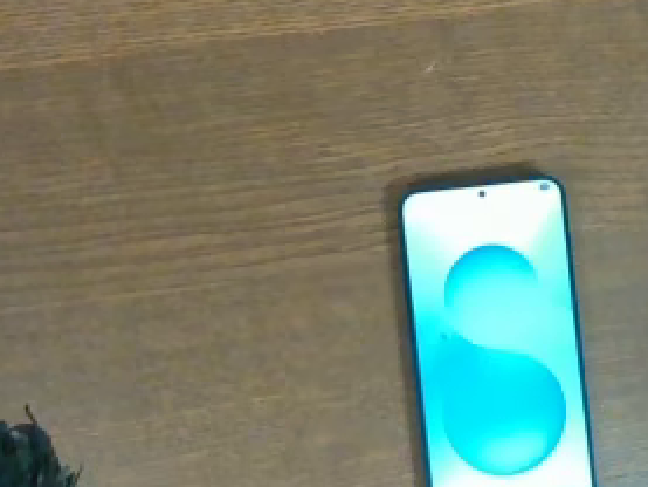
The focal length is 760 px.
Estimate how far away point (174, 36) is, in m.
0.335
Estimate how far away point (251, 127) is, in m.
0.338
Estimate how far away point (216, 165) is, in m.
0.336
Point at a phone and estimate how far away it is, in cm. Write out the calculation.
Position in the image: (490, 272)
Endpoints: (415, 369), (580, 351)
Size in pixels = sqrt((580 - 415)^2 + (369 - 351)^2) = 166 px
Real size ≈ 7.5 cm
Depth = focal length * real size / size in pixels = 760 * 7.5 / 166 = 34.3 cm
